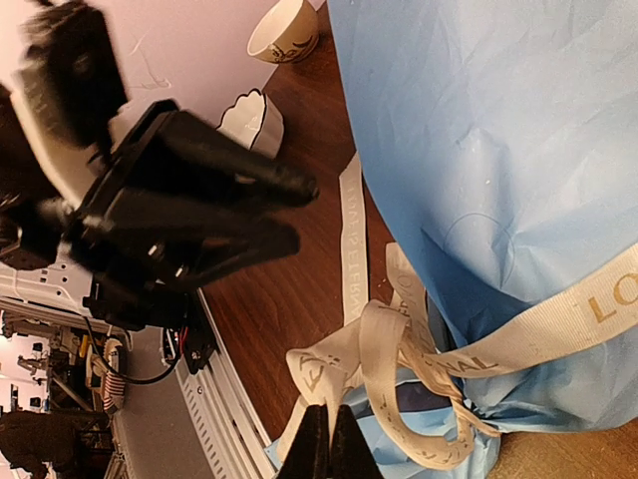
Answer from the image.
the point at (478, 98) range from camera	4.5 inches
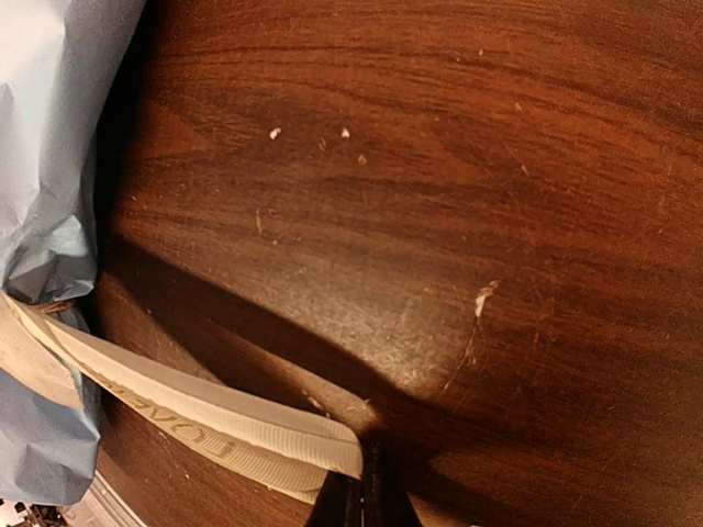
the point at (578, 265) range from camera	2.5 inches
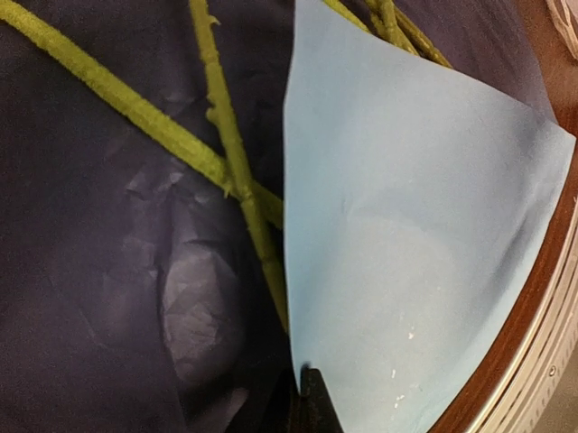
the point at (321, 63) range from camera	3.7 inches
